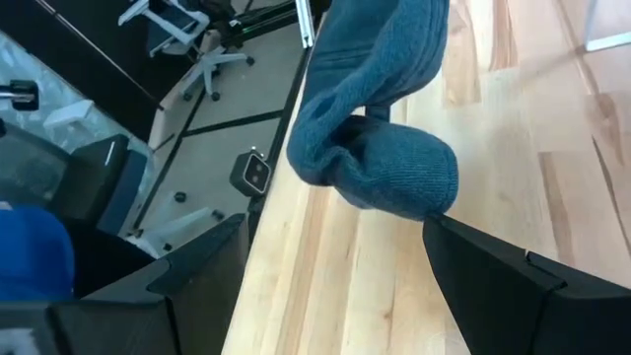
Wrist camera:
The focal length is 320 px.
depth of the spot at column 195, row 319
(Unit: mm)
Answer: It's 67 mm away.
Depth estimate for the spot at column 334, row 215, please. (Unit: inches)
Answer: The spot at column 334, row 215 sits about 15.1 in away.
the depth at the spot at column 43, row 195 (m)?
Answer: It's roughly 1.470 m from the lens.
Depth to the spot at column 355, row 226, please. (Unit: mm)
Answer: Estimated at 362 mm.
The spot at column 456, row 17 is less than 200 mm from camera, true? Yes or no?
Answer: No.
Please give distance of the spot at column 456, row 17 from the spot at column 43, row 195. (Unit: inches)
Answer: 70.9 in
